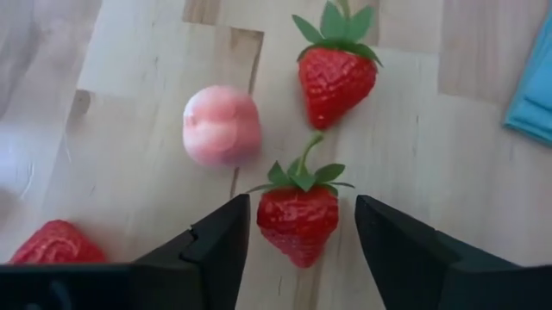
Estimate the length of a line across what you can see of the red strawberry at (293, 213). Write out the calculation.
Real span ~ 4.5 cm
Endpoints: (269, 241), (338, 164)
Apparent span = sqrt((338 - 269)**2 + (241 - 164)**2) = 103 px
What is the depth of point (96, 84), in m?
0.138
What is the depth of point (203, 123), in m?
0.109
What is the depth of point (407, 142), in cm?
12.9
